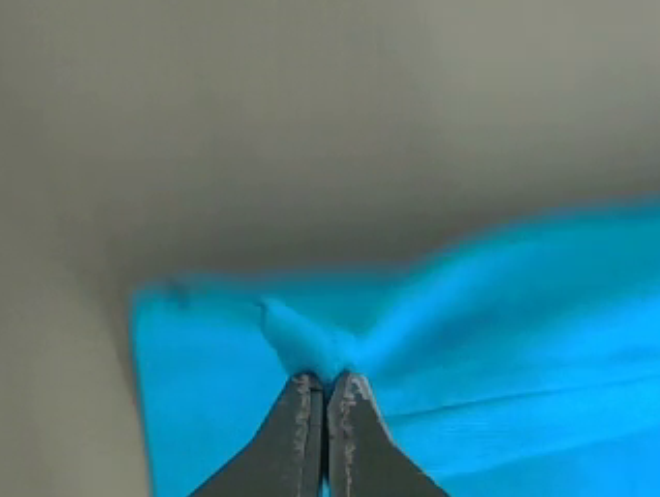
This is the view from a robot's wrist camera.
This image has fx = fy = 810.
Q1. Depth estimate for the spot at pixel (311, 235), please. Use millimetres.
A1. Estimated at 337 millimetres.

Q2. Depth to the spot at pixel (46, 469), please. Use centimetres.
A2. It's 29.6 centimetres away.

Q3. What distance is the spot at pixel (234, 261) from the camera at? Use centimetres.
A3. Approximately 32.6 centimetres.

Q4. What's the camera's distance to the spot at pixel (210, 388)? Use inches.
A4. Close to 12.2 inches.

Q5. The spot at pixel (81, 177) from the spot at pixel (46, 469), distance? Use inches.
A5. About 4.4 inches apart.

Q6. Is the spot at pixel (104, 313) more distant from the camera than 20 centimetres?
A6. Yes

